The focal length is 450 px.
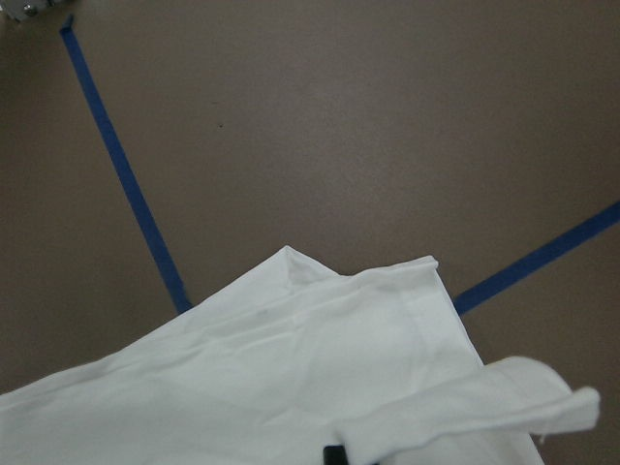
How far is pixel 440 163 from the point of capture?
28.3 cm

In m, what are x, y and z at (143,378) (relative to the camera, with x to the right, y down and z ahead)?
(-0.092, 0.081, 0.246)

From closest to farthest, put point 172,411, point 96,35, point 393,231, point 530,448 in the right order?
point 530,448 → point 172,411 → point 393,231 → point 96,35

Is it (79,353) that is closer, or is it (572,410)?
(572,410)

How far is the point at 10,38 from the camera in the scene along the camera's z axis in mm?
372

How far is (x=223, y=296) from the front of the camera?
261 millimetres

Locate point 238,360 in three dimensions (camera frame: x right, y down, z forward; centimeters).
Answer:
(-4.0, 7.1, 24.5)

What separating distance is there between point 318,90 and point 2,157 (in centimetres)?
23.2

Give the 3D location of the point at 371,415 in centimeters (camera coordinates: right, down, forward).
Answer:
(3.0, 9.2, 22.4)

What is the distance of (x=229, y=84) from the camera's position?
328 millimetres

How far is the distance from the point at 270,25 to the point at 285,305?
223mm

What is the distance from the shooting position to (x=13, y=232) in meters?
0.29

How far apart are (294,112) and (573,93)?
0.19 meters

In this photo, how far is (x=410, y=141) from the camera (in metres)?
0.29

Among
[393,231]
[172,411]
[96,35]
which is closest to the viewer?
[172,411]

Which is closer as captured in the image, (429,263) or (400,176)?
(429,263)

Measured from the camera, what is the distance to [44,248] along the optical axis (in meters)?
0.29

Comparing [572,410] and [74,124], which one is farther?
[74,124]

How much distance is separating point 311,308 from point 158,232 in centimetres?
11.1

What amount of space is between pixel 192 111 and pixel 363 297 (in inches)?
7.17

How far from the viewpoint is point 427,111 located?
0.985 ft

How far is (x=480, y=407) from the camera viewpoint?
0.710ft

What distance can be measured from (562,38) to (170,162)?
28.7 centimetres
